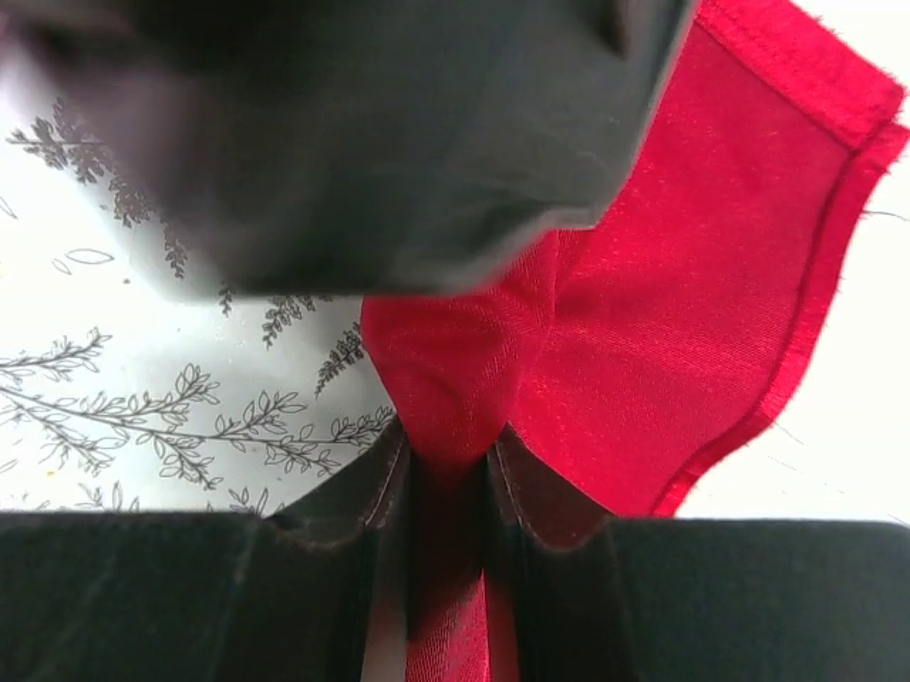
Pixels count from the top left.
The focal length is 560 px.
How far should I advance the hand so its fingertips are level with the napkin near (683, 242)? Use inches. Format: JSON
Answer: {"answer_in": 1.4}
What side-to-side motion aligns the claw with the napkin near (683, 242)? Use inches. Format: JSON Use signs: + is right.
Answer: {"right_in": 2.4}
